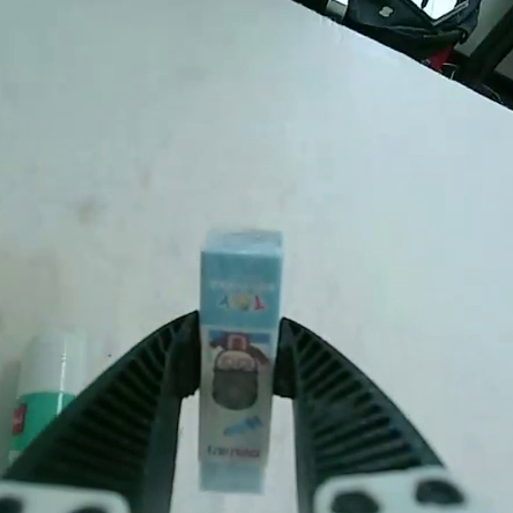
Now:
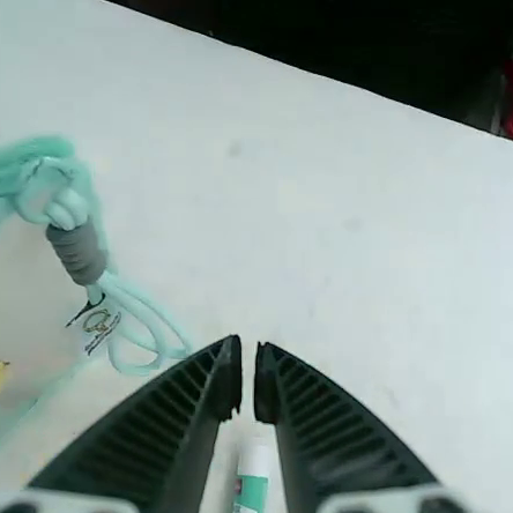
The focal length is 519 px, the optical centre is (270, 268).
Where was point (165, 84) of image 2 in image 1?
out of view
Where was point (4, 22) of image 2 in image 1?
out of view
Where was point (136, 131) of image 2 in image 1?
out of view
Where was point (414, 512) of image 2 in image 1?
on the gripper
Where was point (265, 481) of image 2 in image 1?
hidden
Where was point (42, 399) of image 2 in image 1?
out of view
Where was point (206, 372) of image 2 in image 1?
on the gripper
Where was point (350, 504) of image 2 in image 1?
on the gripper
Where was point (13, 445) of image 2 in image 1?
out of view
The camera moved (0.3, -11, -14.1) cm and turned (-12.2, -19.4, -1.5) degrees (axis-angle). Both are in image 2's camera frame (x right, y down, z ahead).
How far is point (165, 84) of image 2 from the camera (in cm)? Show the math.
Same point in image 1: out of view, so can't triangulate
Depth: about 45.6 cm
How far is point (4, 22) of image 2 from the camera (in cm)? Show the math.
Same point in image 1: out of view, so can't triangulate
Depth: about 46.5 cm
